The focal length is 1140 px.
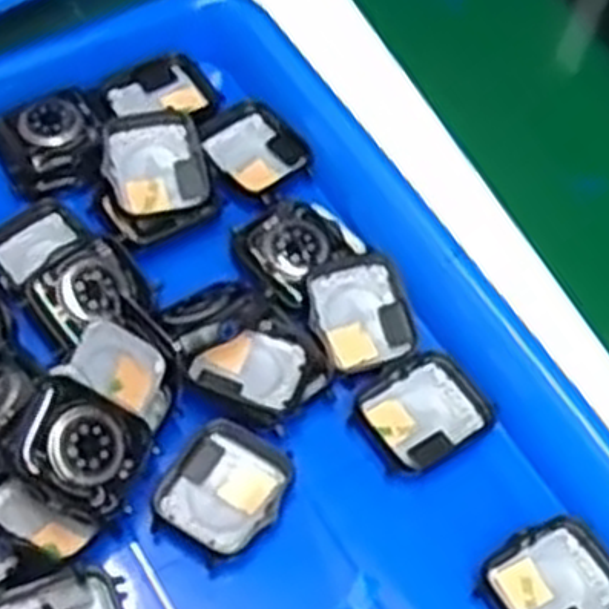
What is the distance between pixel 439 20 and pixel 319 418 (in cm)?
65.6

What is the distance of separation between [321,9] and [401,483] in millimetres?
273

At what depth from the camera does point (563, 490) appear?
39.3 centimetres

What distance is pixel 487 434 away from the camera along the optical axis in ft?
1.32

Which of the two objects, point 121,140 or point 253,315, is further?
point 121,140

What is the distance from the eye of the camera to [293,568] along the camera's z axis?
1.220 ft

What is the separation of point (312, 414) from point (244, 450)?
0.03m

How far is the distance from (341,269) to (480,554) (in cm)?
11.5

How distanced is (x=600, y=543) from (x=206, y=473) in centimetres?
13.5

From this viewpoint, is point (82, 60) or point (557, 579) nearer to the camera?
point (557, 579)

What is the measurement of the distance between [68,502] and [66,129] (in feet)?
0.52

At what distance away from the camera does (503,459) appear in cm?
39.8

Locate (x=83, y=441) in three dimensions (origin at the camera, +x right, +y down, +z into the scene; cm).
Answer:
(-7.0, 4.4, 35.7)

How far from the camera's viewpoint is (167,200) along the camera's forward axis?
1.436 ft

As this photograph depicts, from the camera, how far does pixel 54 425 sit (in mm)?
355

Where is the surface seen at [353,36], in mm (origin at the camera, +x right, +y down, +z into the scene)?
(24, -134, 578)

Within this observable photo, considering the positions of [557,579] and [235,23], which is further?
[235,23]

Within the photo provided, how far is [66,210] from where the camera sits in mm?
433

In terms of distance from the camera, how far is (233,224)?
17.33 inches

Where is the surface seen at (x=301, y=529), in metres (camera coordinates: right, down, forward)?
(-0.001, 0.076, 0.379)

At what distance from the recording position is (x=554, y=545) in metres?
0.38
